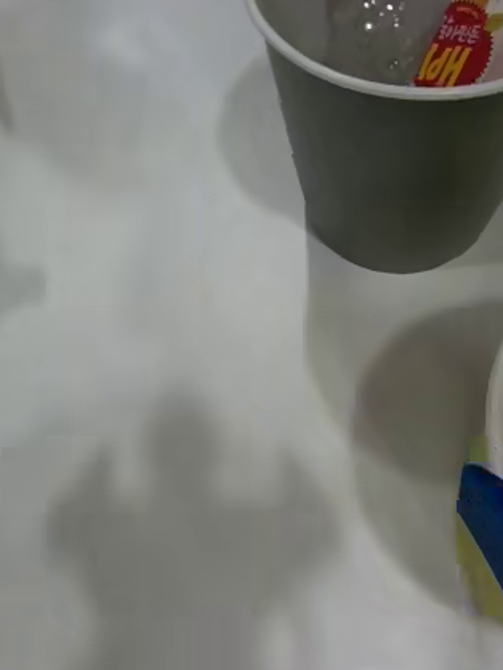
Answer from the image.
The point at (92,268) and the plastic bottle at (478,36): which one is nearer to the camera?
plastic bottle at (478,36)
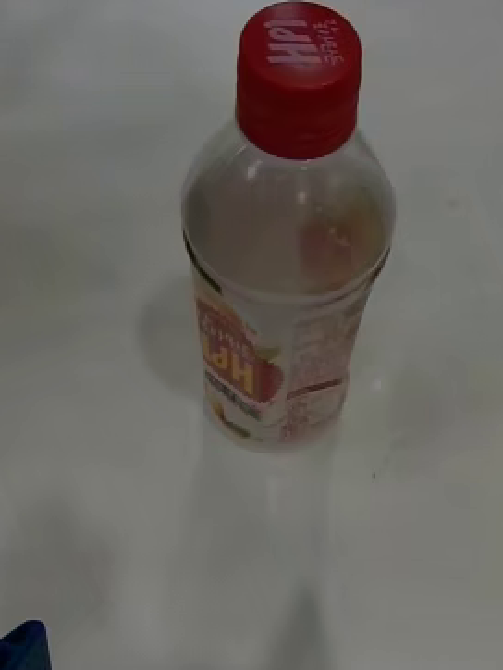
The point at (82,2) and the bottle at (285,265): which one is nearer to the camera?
bottle at (285,265)
